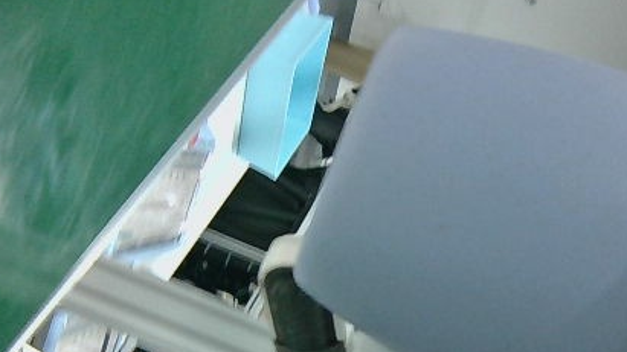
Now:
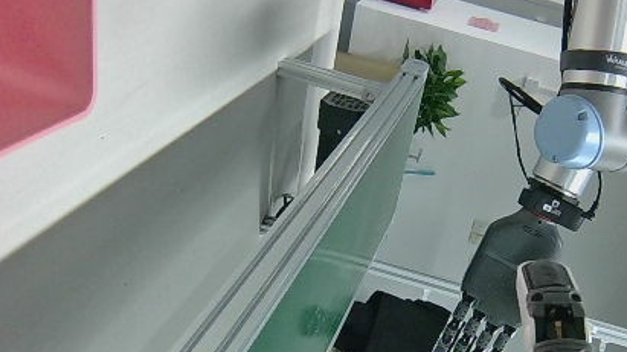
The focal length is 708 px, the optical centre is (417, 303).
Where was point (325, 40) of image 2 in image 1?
out of view
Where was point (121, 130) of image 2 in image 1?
out of view
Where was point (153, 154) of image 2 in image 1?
out of view
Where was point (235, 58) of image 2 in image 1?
out of view
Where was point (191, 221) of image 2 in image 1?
out of view
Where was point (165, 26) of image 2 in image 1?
out of view
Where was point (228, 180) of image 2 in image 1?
out of view
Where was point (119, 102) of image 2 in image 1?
out of view
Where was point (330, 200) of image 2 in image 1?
out of view
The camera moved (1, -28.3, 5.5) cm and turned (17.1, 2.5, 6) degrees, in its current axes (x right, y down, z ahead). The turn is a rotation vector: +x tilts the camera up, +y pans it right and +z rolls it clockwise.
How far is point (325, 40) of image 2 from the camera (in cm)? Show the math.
In image 1: out of view, so can't triangulate
Estimated depth ≈ 122.1 cm
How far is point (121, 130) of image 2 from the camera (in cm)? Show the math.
In image 1: out of view, so can't triangulate
Estimated depth ≈ 64.1 cm
